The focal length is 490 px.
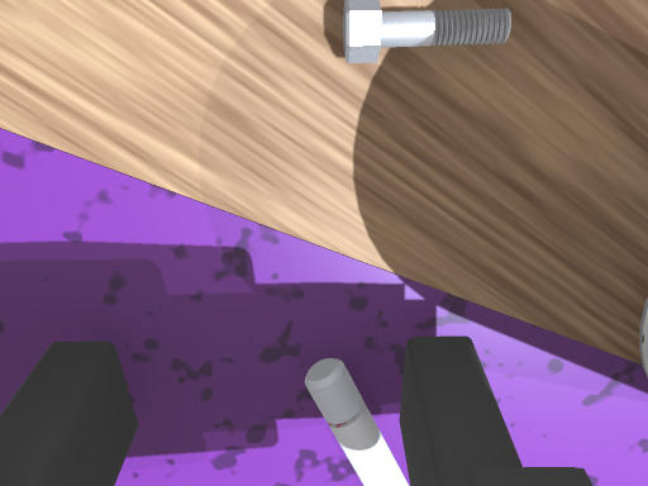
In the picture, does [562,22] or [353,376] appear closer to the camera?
[562,22]

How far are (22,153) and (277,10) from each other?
48 millimetres

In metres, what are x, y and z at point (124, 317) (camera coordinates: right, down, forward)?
(-0.037, 0.014, 0.091)

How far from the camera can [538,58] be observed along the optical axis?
0.254 ft

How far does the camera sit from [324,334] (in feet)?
0.305

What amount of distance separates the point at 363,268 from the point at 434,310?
1.6cm

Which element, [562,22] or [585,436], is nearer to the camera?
[562,22]

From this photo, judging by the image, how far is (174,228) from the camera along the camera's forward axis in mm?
85

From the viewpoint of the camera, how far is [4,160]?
0.080 meters

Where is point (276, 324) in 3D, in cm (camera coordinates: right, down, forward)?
(-0.9, 1.5, 9.2)

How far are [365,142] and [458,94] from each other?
0.055 ft

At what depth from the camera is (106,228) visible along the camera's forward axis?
0.278ft

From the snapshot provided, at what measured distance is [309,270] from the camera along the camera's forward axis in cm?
8.8

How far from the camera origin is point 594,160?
0.083 metres

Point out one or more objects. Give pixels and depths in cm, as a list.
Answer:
- bolt [417, 28]: 7.0 cm

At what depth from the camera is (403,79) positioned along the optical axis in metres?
0.078

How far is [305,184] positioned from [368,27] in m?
0.027
